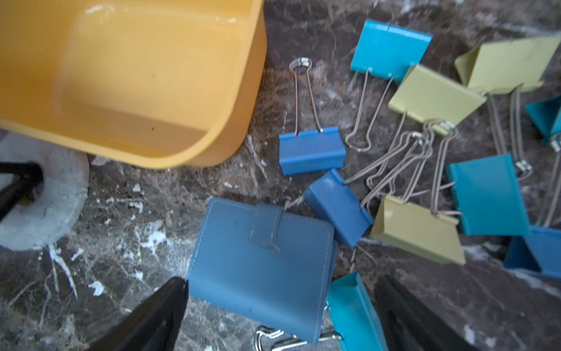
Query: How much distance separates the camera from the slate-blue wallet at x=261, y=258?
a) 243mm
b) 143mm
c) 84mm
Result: b)
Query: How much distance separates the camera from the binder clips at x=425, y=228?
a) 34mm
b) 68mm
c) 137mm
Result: c)
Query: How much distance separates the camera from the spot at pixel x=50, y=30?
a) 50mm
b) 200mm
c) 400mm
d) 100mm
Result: b)
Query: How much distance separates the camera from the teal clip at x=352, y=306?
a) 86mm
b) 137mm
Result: b)
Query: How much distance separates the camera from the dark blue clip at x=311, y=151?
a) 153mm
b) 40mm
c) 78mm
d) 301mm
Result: a)
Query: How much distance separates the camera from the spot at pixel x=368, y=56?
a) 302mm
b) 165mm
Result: b)
